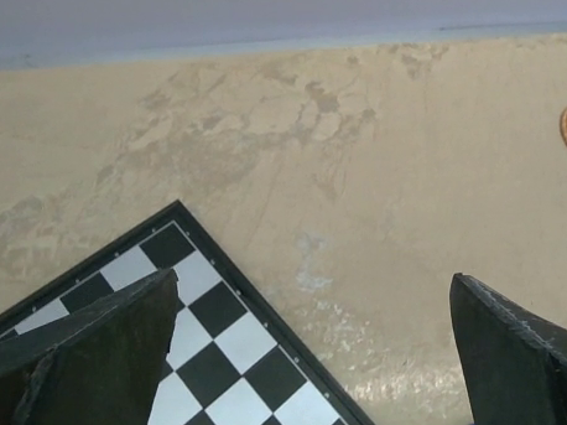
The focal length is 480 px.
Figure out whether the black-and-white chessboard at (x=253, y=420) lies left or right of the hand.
Left
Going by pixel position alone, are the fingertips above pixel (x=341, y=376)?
Yes
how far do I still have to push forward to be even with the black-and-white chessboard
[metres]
0.037 metres
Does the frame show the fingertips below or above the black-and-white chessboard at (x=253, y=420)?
Above
